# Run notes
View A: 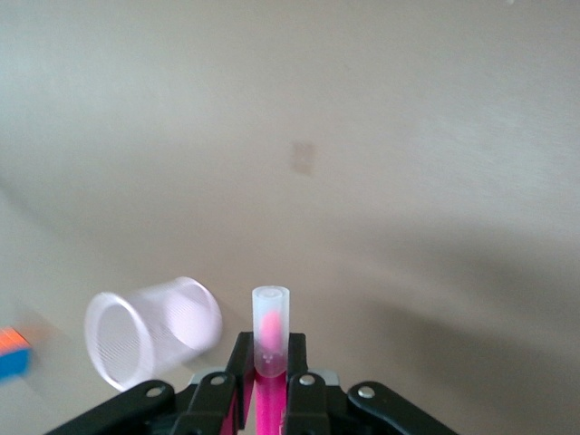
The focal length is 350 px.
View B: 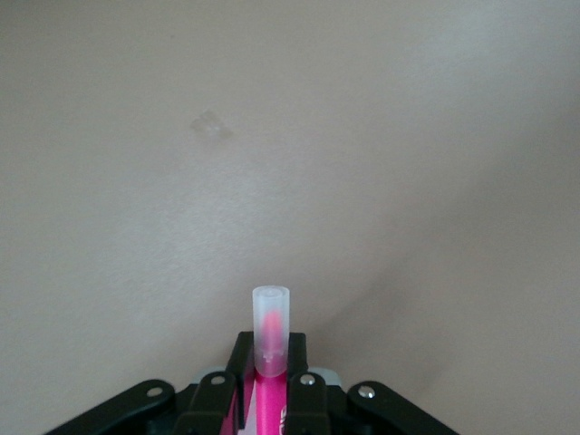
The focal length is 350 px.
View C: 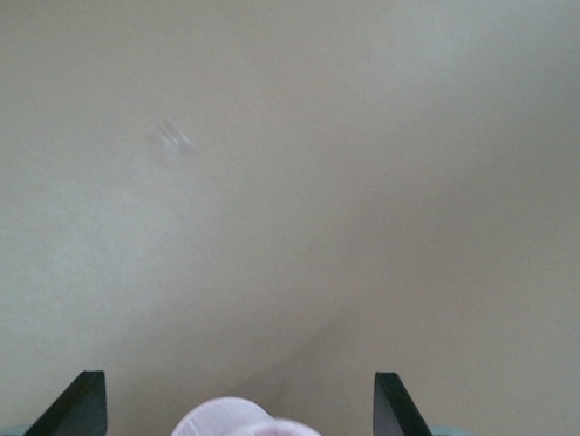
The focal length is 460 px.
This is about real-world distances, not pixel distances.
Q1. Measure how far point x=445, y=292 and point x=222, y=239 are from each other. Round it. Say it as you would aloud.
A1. nineteen centimetres

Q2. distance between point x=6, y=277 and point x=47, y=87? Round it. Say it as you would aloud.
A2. thirteen centimetres

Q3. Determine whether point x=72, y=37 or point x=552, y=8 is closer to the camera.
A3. point x=72, y=37

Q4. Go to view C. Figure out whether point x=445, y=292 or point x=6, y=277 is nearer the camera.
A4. point x=6, y=277

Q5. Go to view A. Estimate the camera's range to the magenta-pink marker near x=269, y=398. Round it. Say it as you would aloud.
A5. fourteen centimetres

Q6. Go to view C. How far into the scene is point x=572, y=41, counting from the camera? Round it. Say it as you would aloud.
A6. forty-eight centimetres

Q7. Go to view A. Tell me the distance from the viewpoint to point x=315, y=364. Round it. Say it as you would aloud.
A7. thirty-four centimetres

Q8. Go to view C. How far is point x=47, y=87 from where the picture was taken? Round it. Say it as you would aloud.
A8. thirty centimetres

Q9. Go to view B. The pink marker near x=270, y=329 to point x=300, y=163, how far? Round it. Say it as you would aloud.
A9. seventeen centimetres

